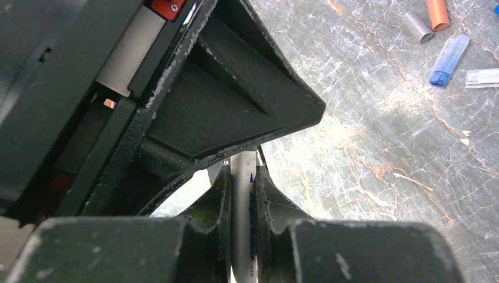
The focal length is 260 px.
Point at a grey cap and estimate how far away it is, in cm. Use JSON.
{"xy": [421, 32], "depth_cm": 22.9}
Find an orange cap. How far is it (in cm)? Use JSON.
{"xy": [435, 13], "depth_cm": 22.5}
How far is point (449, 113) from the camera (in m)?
0.22
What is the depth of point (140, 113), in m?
0.07
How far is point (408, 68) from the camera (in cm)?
24.5
